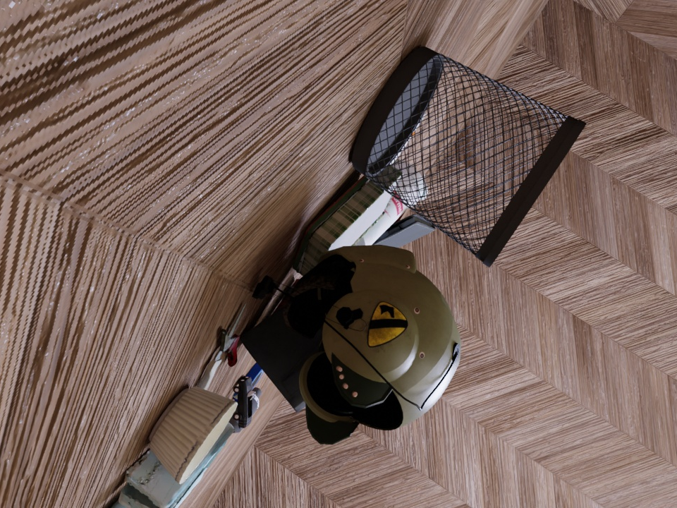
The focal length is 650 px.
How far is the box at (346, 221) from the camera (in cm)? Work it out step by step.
Edges: (293, 268), (400, 172)
Physical size ≈ 21.9 cm
Apparent size = √((400 − 293)² + (268 − 172)²) = 144 px
Depth = focal length × physical size ÷ apparent size = 650 × 21.9 ÷ 144 = 98.9 cm
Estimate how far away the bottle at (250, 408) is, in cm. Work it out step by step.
Edges: (260, 388), (234, 431)
Physical size ≈ 10.4 cm
Apparent size = √((260 − 234)² + (431 − 388)²) = 50 px
Depth = focal length × physical size ÷ apparent size = 650 × 10.4 ÷ 50 = 135.2 cm
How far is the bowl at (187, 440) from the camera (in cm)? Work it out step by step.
Edges: (231, 398), (175, 480)
Physical size ≈ 12.1 cm
Apparent size = √((231 − 175)² + (480 − 398)²) = 99 px
Depth = focal length × physical size ÷ apparent size = 650 × 12.1 ÷ 99 = 79.4 cm
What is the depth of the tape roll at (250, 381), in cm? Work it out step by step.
Edges: (262, 369), (233, 398)
Physical size ≈ 8.1 cm
Apparent size = √((262 − 233)² + (398 − 369)²) = 41 px
Depth = focal length × physical size ÷ apparent size = 650 × 8.1 ÷ 41 = 128.4 cm
